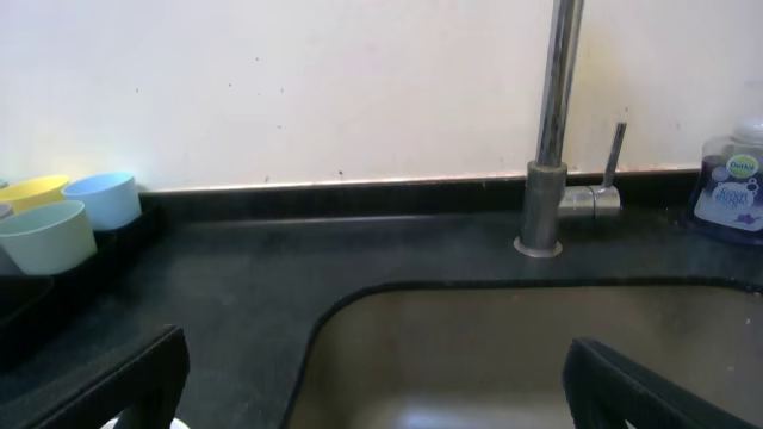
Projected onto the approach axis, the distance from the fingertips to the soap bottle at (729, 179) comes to 29 cm.
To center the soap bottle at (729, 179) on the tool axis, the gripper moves 34 cm to the right and 7 cm down.
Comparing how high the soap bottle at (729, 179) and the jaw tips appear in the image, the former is higher.
